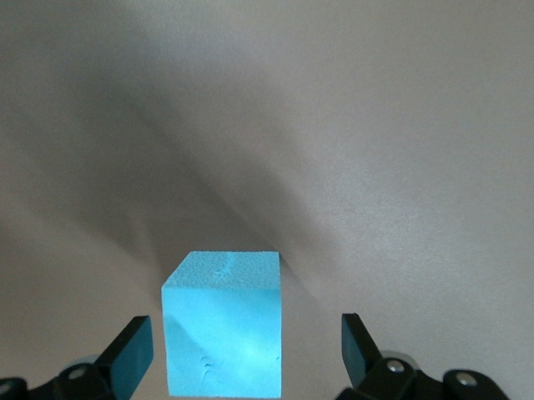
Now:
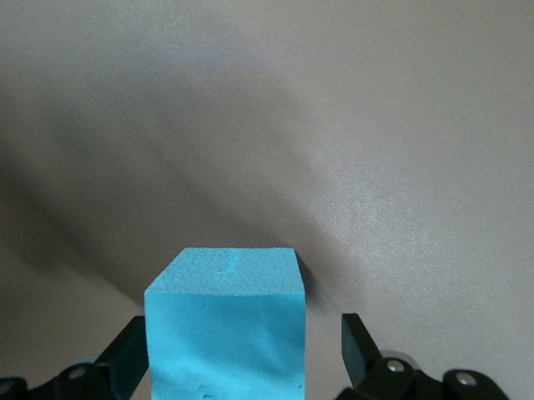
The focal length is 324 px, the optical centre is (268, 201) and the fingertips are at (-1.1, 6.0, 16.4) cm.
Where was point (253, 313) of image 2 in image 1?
[242, 304]
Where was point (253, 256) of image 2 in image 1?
[245, 258]
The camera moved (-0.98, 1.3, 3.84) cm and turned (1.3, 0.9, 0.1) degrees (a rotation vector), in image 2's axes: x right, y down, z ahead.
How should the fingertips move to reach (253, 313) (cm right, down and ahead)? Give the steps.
Same point in image 1: (242, 304)
Lens distortion: small
With the camera's turn undone = (242, 304) rotated by (-1.3, -0.9, -0.1) degrees = (237, 312)
Disparity in x = 237 - 253 = -16 px
Pixels from centre = 237 - 268 = -31 px
Depth = (focal length * move right - pixels from centre * move ahead) / disparity = (324 * (-0.98) - (-31) * 3.84) / (-16) = (-317.52 - (-119.04)) / (-16) = -198.48 / (-16) = 12.4 cm
Right of the camera = (x - centre x) * depth / focal length = (253 - 268) * 12.4 / 324 = -0.6 cm
Down from the camera = (y - centre y) * depth / focal length = (313 - 201) * 12.4 / 324 = 4.3 cm
Offset = (right, down, depth) - fingertips = (-0.6, 4.3, 12.4) - (-1.1, 6.0, 16.4) = (0.5, -1.7, -4.0) cm
Is that point where the fingertips would close? no
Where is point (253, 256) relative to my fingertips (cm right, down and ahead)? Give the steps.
Same point in image 1: (245, 258)
Lens distortion: small
With the camera's turn undone = (245, 258) rotated by (-1.3, -0.9, -0.1) degrees = (240, 266)
Disparity in x = 240 - 253 = -13 px
Pixels from centre = 240 - 268 = -28 px
Depth = (focal length * move right - pixels from centre * move ahead) / disparity = (324 * (-0.98) - (-28) * 3.84) / (-13) = (-317.52 - (-107.52)) / (-13) = -210 / (-13) = 16.2 cm
Right of the camera = (x - centre x) * depth / focal length = (253 - 268) * 16.2 / 324 = -0.8 cm
Down from the camera = (y - centre y) * depth / focal length = (256 - 201) * 16.2 / 324 = 2.8 cm
Offset = (right, down, depth) - fingertips = (-0.8, 2.8, 16.2) - (-1.1, 6.0, 16.4) = (0.3, -3.2, -0.2) cm
Is that point where the fingertips would close? no
